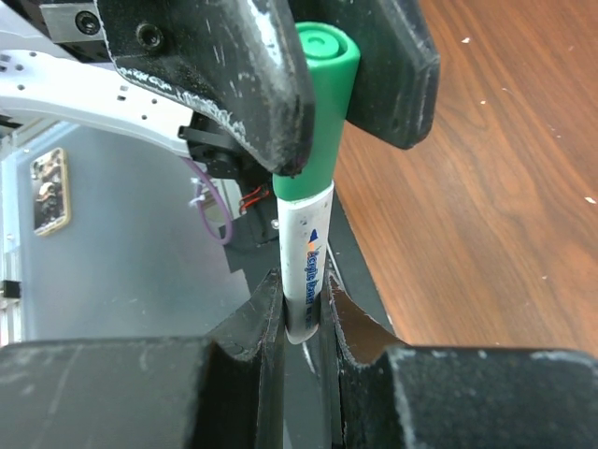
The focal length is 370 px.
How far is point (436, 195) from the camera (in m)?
0.41
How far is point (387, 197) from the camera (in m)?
0.43
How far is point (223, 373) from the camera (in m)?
0.04
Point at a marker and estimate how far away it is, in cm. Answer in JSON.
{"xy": [304, 195], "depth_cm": 8.2}
